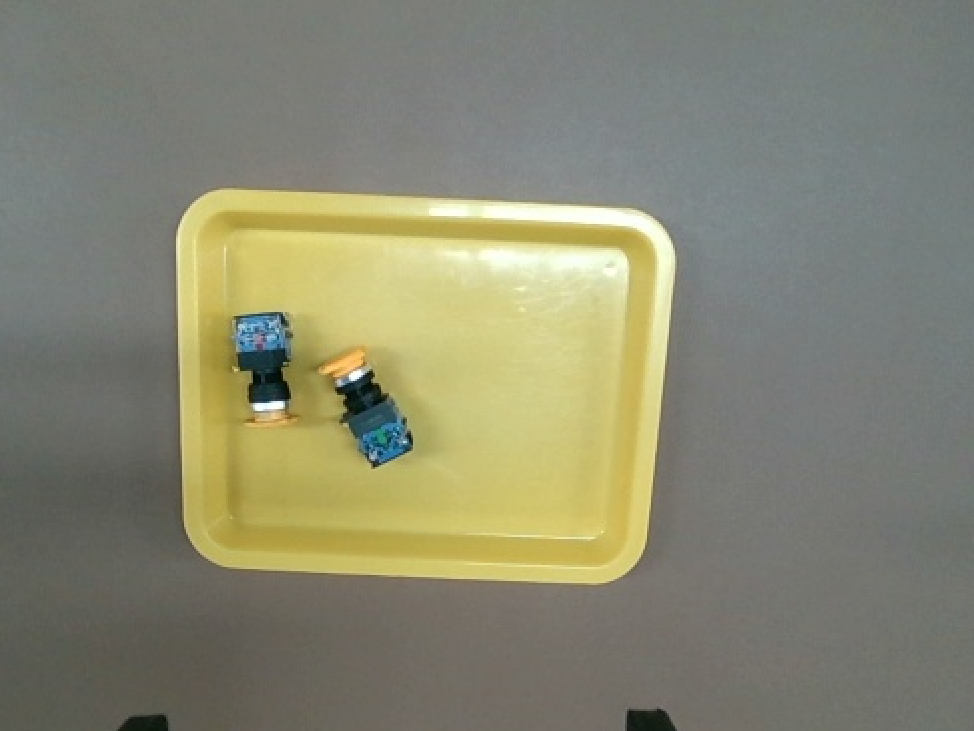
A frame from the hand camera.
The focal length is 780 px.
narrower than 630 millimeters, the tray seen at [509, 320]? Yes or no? Yes
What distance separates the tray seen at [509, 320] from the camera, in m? 0.548 meters
